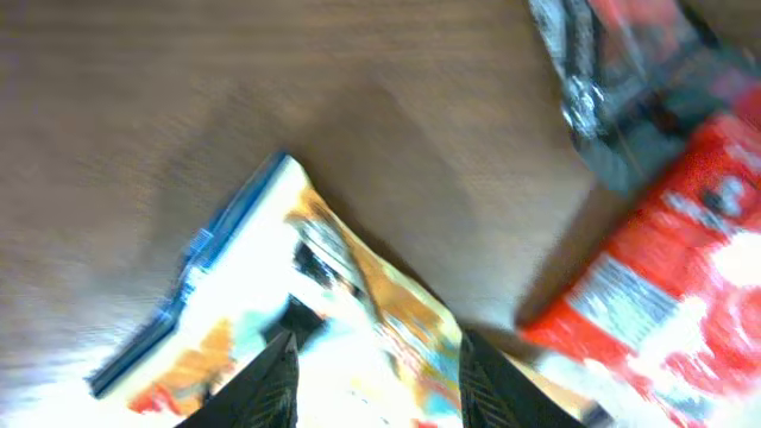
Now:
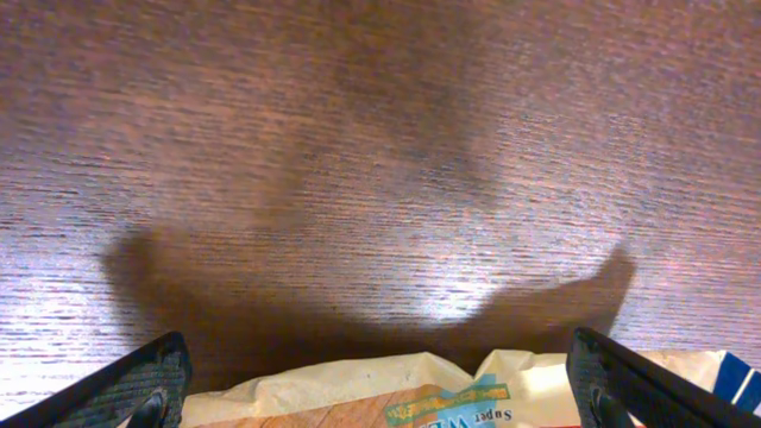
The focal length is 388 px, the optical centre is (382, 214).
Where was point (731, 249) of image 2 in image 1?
[522, 223]
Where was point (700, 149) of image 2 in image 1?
[464, 163]
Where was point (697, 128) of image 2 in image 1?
[455, 153]
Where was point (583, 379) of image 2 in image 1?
on the gripper
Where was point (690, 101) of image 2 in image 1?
[443, 139]
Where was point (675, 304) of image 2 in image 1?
[502, 267]
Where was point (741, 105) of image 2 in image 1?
[476, 135]
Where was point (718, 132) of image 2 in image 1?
[471, 152]
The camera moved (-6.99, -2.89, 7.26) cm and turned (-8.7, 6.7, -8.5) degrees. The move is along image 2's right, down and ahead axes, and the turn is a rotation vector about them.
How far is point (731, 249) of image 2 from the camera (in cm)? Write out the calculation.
In image 1: (522, 223)
Lens distortion: small
With the camera's turn undone = (522, 223) rotated by (8.7, -6.7, 8.5) degrees = (475, 181)
Disparity in x = 475 - 731 = -256 px
Pixels from centre = 475 - 382 = 93 px
Depth = (focal length × move right - pixels from centre × move ahead) / disparity = (388 × (-6.99) - 93 × 7.26) / (-256) = (-2712.12 - 675.18) / (-256) = -3387.3 / (-256) = 13.2 cm
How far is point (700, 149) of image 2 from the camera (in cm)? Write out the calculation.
In image 1: (464, 163)
Lens distortion: small
With the camera's turn undone = (464, 163) rotated by (8.7, -6.7, 8.5) degrees = (430, 113)
Disparity in x = 430 - 700 = -270 px
Pixels from centre = 430 - 382 = 48 px
Depth = (focal length × move right - pixels from centre × move ahead) / disparity = (388 × (-6.99) - 48 × 7.26) / (-270) = (-2712.12 - 348.48) / (-270) = -3060.6 / (-270) = 11.3 cm
